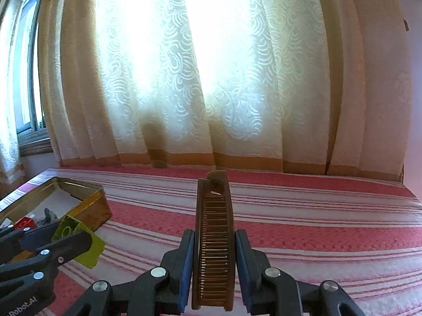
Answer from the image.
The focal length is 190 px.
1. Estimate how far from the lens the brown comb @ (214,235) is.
11.6 centimetres
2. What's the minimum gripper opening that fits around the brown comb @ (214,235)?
2.4 centimetres
